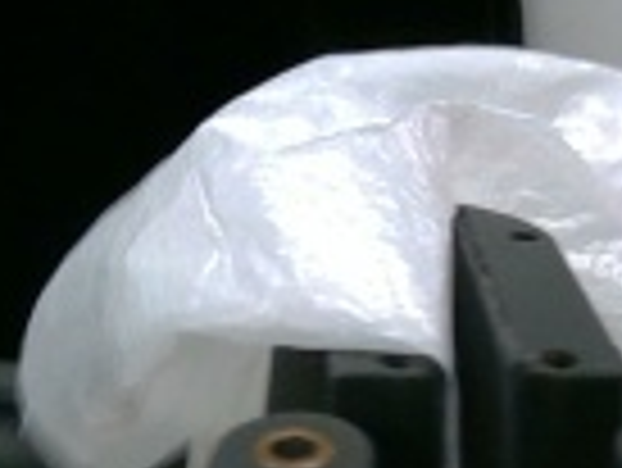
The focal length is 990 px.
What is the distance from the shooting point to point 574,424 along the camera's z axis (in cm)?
7.7

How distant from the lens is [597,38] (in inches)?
73.21

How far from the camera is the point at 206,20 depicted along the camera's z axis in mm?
1543

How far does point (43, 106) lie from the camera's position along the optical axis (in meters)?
1.356

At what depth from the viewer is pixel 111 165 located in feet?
4.764

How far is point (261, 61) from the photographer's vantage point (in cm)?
164.6

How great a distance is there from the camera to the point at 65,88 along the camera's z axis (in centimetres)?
137.4
